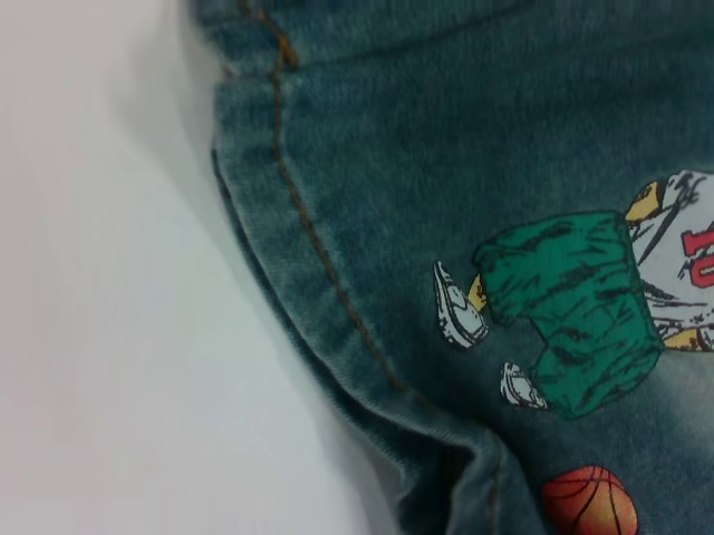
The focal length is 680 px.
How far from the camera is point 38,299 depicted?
0.15 m

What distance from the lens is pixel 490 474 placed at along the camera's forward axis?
178mm

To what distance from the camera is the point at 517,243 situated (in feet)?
0.65

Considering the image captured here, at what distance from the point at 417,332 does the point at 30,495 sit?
0.10m

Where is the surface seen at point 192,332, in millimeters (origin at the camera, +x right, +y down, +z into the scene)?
(-38, 15, 165)

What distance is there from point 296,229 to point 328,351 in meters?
0.03

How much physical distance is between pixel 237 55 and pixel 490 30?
0.07 meters

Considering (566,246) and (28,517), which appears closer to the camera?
(28,517)

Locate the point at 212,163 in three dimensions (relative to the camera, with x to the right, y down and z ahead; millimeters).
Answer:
(-34, -27, 169)

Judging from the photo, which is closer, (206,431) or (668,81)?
(206,431)

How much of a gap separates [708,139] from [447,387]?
12.4 centimetres

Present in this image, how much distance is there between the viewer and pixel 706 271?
22.5 cm

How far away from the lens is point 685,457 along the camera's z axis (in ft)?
0.70

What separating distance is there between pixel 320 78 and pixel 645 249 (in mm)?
118

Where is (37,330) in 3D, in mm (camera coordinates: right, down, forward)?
(-69, 13, 152)

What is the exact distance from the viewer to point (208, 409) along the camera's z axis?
6.49 inches

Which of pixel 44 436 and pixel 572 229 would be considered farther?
pixel 572 229

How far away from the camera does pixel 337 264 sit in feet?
0.57

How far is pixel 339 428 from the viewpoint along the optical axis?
176mm

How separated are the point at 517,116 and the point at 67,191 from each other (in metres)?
0.12

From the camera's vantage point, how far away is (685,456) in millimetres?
215
